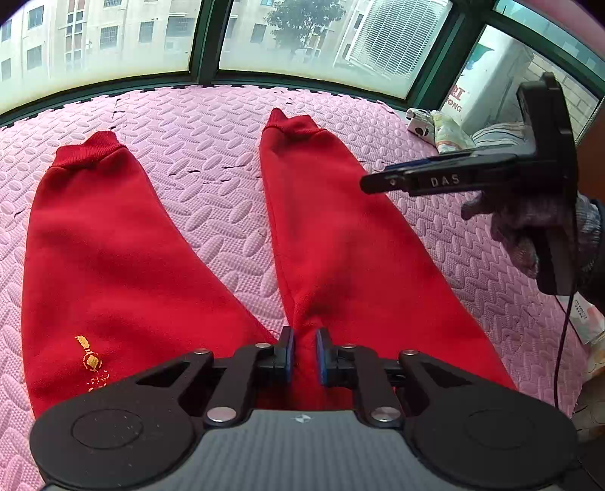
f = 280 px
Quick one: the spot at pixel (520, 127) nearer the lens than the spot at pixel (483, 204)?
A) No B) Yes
A
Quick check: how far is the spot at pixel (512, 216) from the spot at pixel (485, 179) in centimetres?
5 centimeters.
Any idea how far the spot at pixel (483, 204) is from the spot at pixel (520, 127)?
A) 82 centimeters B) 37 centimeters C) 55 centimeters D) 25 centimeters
C
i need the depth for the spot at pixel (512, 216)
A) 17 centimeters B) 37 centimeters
A
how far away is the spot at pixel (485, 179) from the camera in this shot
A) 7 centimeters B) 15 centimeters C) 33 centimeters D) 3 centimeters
B
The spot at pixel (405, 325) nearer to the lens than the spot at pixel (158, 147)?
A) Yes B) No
A
